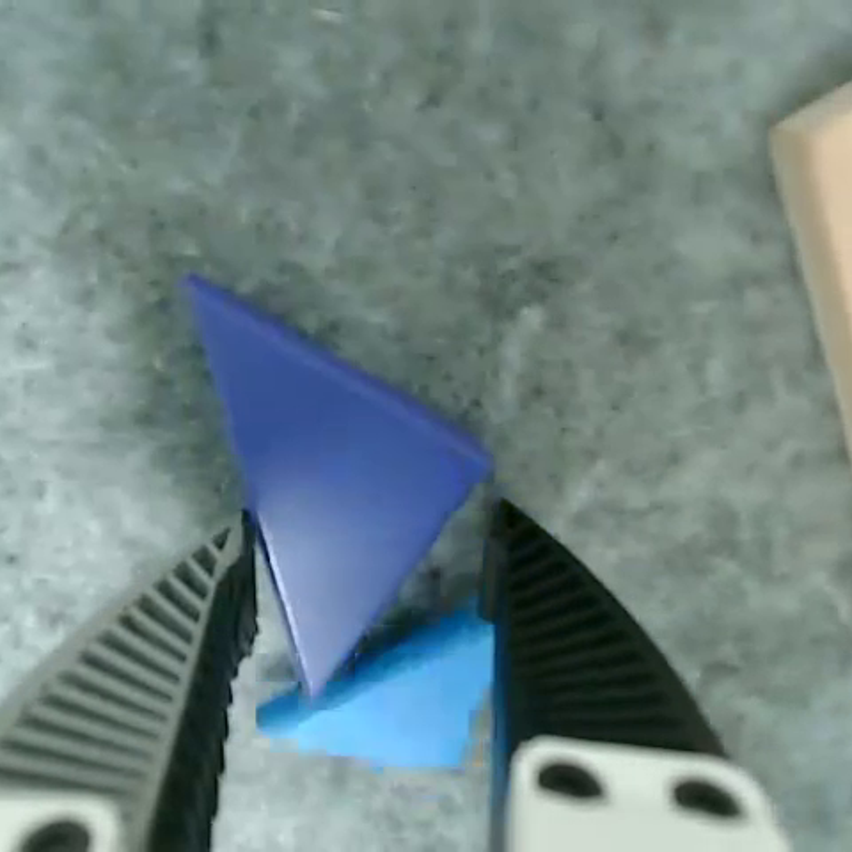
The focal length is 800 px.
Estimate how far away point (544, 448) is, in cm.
12.2
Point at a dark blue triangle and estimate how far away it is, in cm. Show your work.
Pixel: (357, 474)
Endpoints: (247, 487), (450, 424)
Apparent size = √((450 - 247)² + (487 - 424)²) = 213 px
Real size ≈ 3.0 cm
Depth = focal length × real size / apparent size = 800 × 3.0 / 213 = 11.3 cm
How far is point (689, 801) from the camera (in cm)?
7.6
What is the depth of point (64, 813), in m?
0.070
